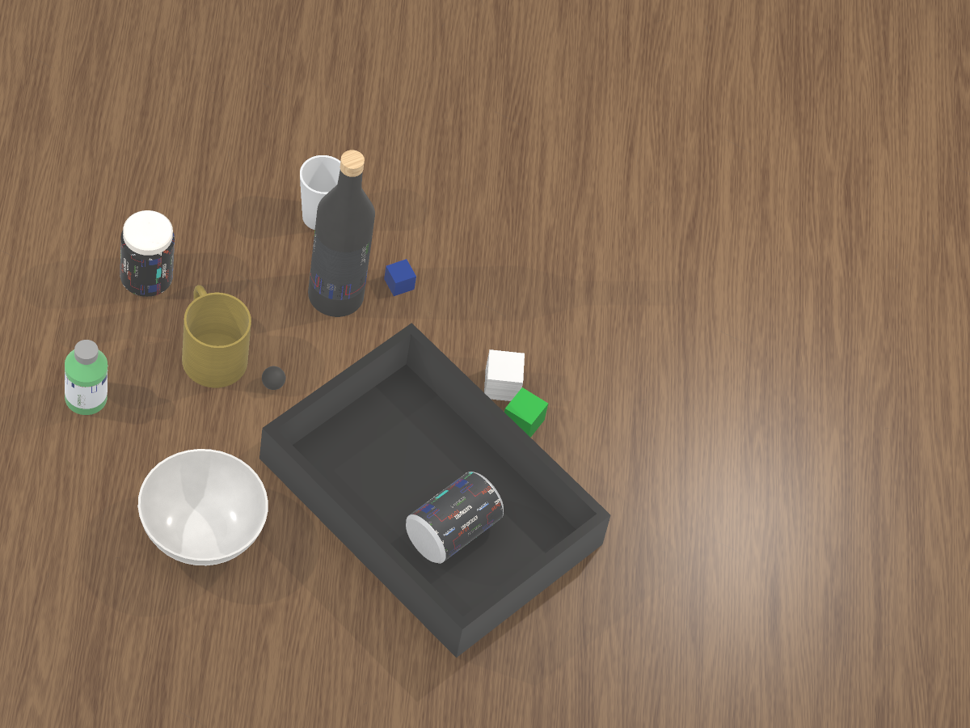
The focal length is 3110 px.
- the can seen at (x=454, y=517) distance from the block seen at (x=503, y=374) (m): 0.25
- the spot at (x=424, y=577) distance from the bottle seen at (x=86, y=378) (m): 0.50
- the spot at (x=816, y=610) distance from the spot at (x=748, y=459) (m): 0.24
- the spot at (x=381, y=388) distance from the spot at (x=522, y=471) (m): 0.22
- the spot at (x=852, y=201) distance from the spot at (x=226, y=393) (m): 0.95
